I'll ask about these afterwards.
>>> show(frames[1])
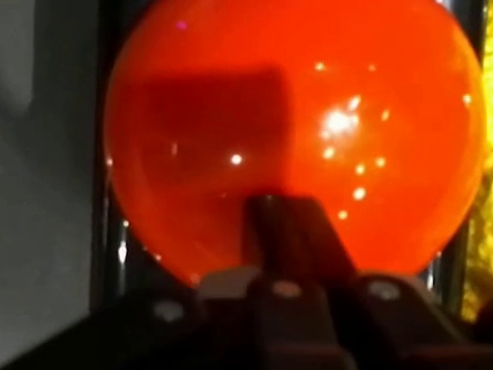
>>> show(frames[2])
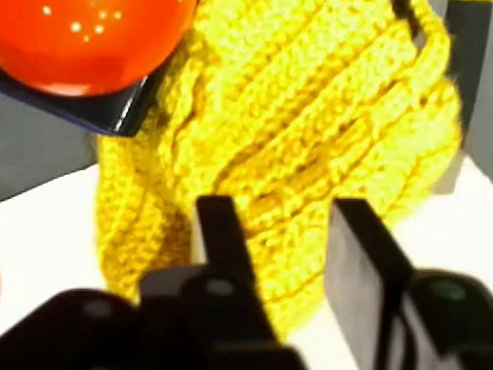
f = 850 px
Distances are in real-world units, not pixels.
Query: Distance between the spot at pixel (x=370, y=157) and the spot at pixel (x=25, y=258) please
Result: 19.1 cm.
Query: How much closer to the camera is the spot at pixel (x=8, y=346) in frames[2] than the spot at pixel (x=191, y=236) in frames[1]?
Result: 7.4 cm.
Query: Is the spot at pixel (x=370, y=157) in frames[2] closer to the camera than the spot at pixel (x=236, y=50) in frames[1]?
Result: No.
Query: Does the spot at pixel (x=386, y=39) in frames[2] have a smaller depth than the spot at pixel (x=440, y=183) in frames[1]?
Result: No.
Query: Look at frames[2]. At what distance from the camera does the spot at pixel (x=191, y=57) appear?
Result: 35.0 cm.
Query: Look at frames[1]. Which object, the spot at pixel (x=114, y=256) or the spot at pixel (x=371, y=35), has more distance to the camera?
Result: The spot at pixel (x=114, y=256).
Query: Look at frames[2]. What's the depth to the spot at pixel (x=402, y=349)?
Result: 13.7 cm.
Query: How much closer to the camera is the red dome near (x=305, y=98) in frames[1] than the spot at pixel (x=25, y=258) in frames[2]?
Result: 26.8 cm.
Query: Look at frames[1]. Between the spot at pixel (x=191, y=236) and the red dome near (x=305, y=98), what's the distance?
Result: 3.8 cm.
